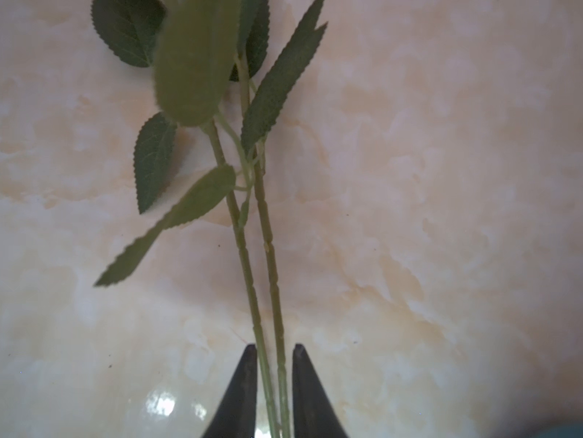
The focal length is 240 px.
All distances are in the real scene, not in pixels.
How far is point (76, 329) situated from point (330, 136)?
0.535ft

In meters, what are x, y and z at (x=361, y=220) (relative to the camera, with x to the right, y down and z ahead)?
(0.037, 0.001, 0.133)

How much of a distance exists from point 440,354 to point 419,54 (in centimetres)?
15.0

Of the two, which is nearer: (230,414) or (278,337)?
(230,414)

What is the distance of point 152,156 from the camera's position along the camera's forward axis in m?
0.114

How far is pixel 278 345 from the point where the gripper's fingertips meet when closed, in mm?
34

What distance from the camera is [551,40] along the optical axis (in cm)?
14.6

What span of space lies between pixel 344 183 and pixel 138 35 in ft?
0.420

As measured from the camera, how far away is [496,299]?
137 millimetres

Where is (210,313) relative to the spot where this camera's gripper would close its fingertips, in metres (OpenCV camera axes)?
(-0.034, -0.005, 0.030)

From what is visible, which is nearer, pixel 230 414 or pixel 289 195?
pixel 230 414

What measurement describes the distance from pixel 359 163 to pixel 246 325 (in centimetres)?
9.9

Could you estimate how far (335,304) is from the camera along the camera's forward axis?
0.426ft

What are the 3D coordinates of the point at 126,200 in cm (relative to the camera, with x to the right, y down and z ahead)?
(-8.7, -0.9, 12.3)

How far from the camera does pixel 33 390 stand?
0.115 meters

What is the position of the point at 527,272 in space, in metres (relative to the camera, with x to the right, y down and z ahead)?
(0.124, 0.026, 0.139)

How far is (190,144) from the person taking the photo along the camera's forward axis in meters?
0.127

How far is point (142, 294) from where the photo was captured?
0.122 metres

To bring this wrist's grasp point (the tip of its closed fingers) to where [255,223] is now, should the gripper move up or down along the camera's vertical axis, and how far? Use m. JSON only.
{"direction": "up", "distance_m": 0.049}

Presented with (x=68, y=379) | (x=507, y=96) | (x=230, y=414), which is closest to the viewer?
(x=230, y=414)

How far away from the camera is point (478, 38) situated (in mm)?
143

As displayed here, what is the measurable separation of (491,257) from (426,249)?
0.035m

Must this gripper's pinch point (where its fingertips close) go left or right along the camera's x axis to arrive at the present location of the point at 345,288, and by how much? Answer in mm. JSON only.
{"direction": "right", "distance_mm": 36}

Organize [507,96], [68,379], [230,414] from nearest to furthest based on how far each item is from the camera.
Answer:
[230,414], [68,379], [507,96]

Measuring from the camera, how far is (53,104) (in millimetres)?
122

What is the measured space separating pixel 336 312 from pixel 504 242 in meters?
0.096

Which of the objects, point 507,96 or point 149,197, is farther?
point 507,96
